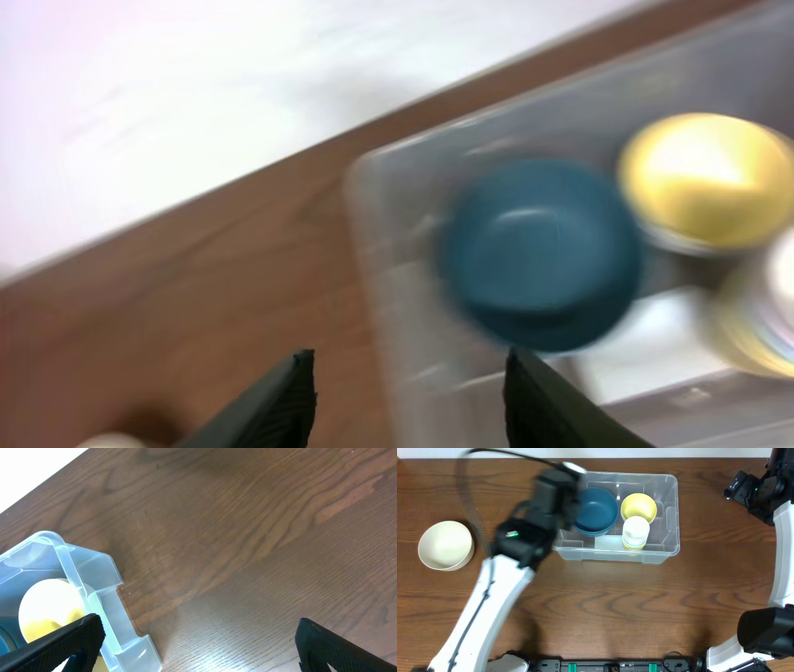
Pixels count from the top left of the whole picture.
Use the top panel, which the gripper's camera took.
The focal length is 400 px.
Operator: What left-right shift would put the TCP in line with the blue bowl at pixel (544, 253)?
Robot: 128 mm to the right
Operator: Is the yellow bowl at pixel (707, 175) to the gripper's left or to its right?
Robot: Right
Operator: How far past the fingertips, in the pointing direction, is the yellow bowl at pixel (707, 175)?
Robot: Roughly 267 mm
